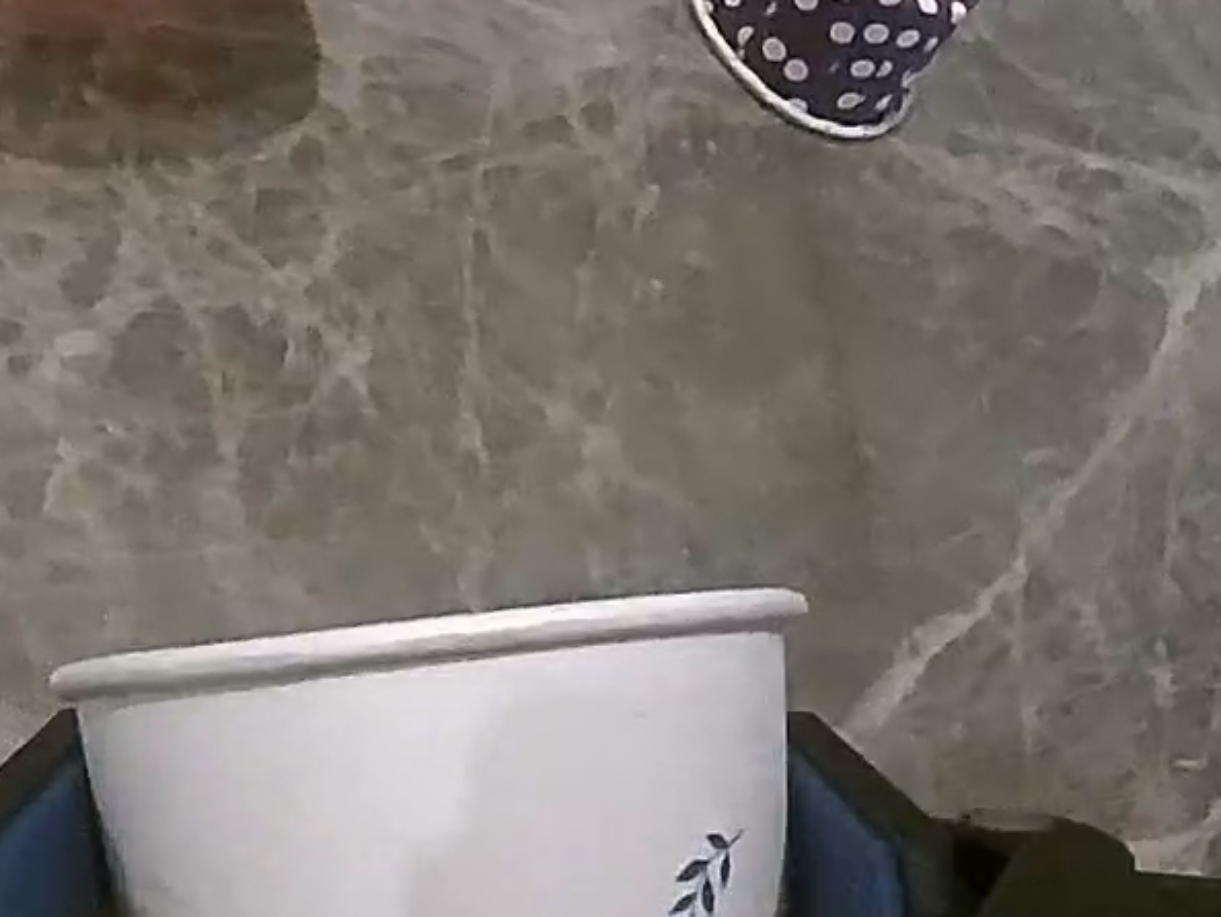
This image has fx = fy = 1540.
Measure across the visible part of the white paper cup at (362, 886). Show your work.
Real size ~ 5.6 cm
Edge pixels: (118, 892), (782, 877)
Apparent size = sqrt((782 - 118)**2 + (892 - 877)**2) = 664 px
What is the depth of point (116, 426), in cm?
17.8
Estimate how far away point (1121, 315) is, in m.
0.270
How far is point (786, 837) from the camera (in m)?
0.131
